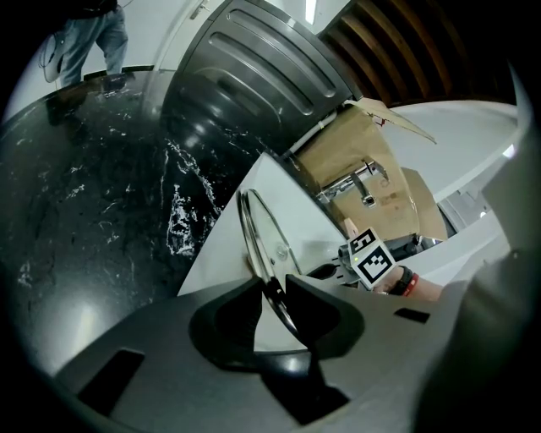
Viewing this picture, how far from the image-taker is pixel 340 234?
1.288 ft

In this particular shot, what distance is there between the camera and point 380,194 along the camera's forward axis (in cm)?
34.6

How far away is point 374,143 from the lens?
0.853 feet

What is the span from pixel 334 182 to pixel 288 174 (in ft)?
0.502

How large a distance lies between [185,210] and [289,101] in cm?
45.4

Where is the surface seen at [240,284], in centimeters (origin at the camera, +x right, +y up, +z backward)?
(-2.1, -4.8, -8.1)

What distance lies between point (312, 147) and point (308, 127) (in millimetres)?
75

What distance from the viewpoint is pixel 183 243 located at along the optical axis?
0.233ft

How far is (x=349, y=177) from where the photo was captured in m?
0.302

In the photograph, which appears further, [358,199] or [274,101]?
[358,199]

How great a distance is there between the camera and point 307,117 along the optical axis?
366mm

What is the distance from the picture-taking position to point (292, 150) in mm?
476

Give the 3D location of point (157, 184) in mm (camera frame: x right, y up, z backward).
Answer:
(-80, 22, -72)

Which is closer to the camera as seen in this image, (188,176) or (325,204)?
(188,176)

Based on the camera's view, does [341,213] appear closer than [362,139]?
No

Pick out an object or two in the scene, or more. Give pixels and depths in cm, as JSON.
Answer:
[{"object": "chrome faucet", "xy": [361, 183], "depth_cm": 26.5}]

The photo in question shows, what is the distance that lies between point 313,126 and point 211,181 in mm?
453

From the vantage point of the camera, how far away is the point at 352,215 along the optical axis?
0.450 m
